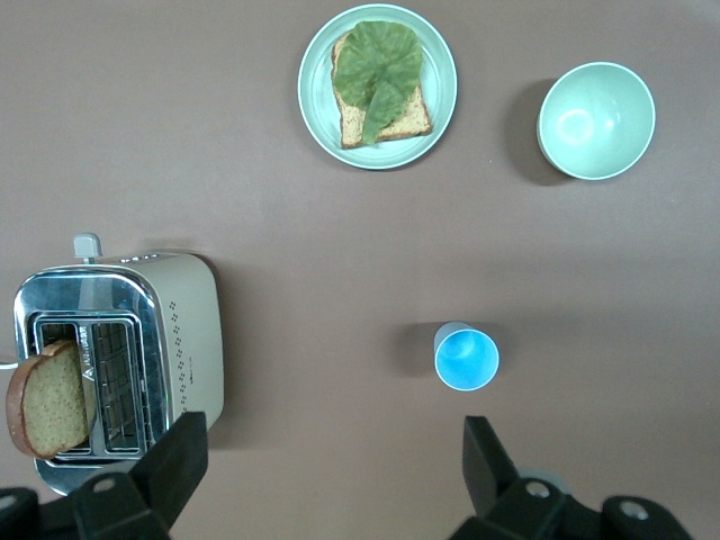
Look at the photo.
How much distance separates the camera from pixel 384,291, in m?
0.603
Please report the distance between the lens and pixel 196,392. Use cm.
50.9
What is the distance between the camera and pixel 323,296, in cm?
60.6
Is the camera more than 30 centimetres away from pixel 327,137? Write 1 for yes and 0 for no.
1
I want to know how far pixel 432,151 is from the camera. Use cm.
57.7
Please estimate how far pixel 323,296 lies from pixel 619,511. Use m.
0.521
